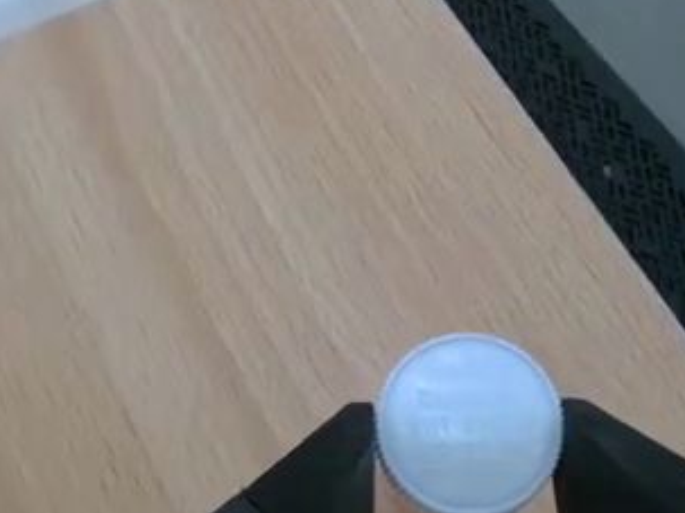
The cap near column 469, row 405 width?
2.6 cm

